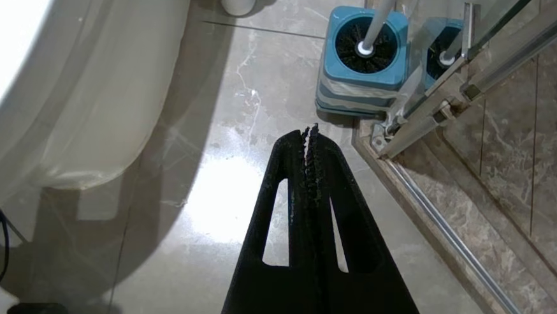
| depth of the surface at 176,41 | 693 mm |
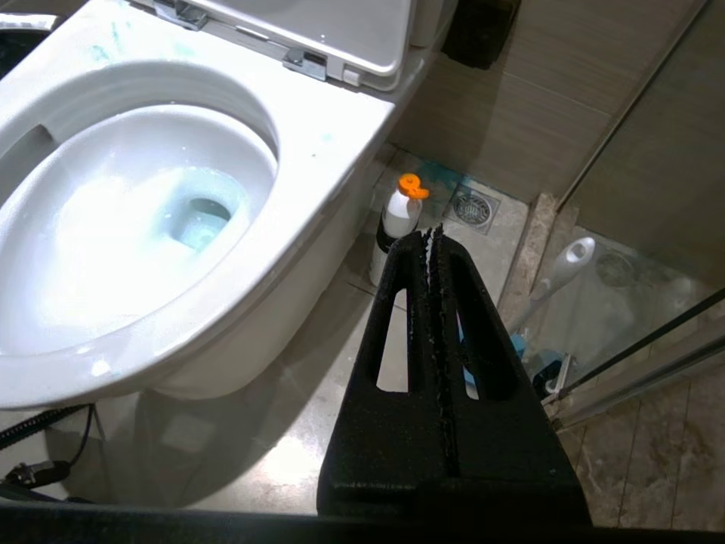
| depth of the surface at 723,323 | 284 mm |
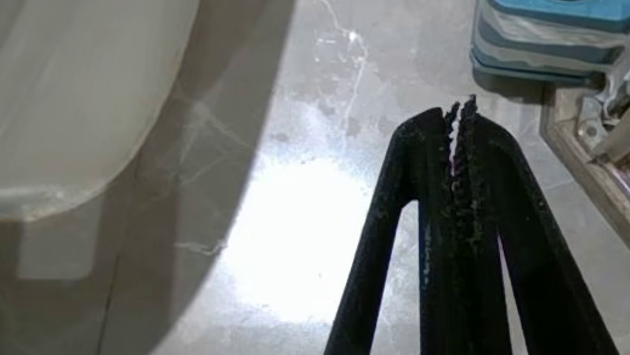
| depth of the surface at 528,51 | 556 mm |
